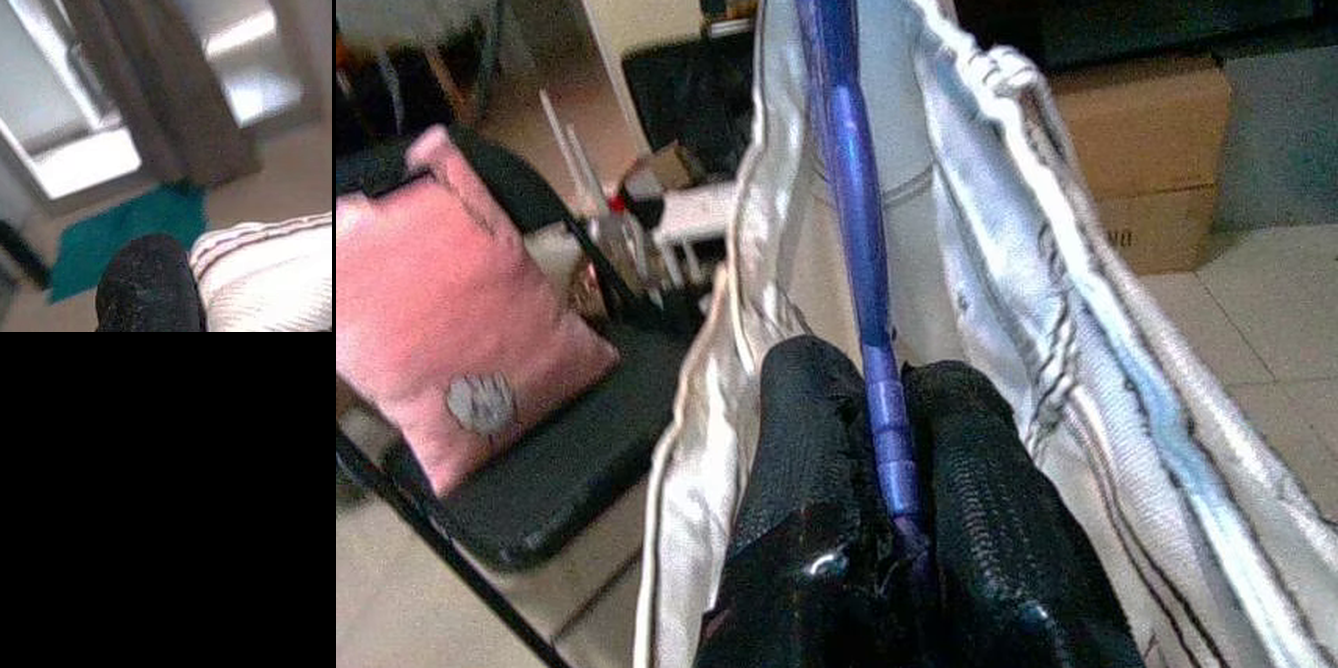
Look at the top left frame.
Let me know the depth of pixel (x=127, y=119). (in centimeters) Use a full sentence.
The distance between the lens and pixel (x=127, y=119) is 138.6 cm.
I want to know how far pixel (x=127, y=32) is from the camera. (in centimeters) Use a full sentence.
The depth of pixel (x=127, y=32) is 127.9 cm.
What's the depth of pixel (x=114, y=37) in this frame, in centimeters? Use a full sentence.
The z-distance from the camera to pixel (x=114, y=37) is 128.0 cm.
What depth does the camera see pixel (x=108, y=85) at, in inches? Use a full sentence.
From where the picture was taken, pixel (x=108, y=85) is about 53.1 in away.
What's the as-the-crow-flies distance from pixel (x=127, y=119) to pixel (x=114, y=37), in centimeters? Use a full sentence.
The estimated distance from pixel (x=114, y=37) to pixel (x=127, y=119) is 20.2 cm.
